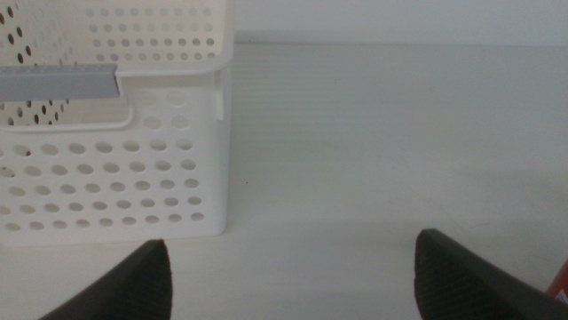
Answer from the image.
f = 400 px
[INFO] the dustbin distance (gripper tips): 0.186 m
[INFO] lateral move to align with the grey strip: 0.114 m to the left
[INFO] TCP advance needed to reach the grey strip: 0.099 m
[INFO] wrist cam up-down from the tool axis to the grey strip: 0.033 m up
